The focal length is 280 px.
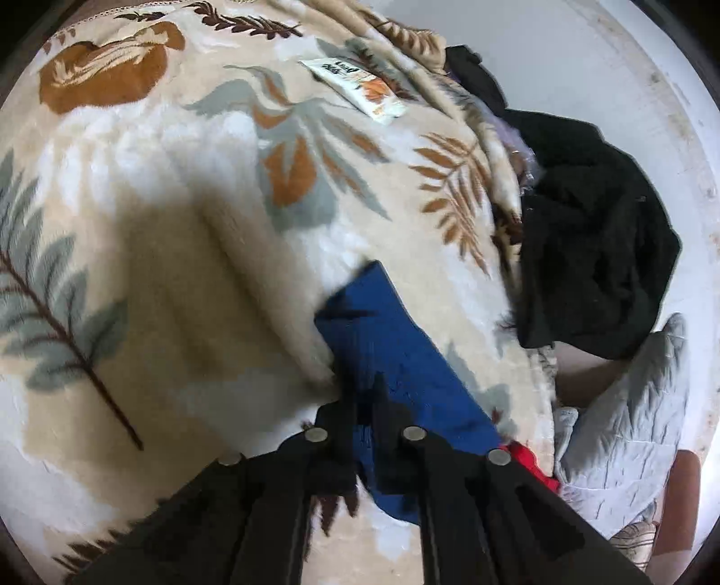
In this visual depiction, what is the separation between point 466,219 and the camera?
0.239 meters

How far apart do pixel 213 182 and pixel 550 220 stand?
1.208 feet

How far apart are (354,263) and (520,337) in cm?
23.7

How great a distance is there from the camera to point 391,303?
0.136 metres

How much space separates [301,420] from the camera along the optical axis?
0.326 feet

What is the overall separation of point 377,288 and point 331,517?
11.2cm

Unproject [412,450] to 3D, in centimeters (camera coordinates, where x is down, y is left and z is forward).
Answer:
(4.1, -1.6, 7.1)

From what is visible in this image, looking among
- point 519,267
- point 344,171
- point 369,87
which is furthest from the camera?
point 519,267

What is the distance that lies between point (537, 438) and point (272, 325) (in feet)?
1.161

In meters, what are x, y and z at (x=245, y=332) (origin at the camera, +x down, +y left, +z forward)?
(0.008, 0.040, 0.091)

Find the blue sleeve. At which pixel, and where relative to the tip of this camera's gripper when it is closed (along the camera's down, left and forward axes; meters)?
[383,341], offset (-0.019, -0.011, -0.004)

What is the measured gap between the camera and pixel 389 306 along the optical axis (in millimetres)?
135

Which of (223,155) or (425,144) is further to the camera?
(425,144)

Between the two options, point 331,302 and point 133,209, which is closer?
point 133,209

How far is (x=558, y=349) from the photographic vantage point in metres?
0.366

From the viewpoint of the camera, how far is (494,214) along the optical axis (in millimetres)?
279

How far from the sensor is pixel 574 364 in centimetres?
35.5

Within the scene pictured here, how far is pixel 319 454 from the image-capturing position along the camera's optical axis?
2.79 inches
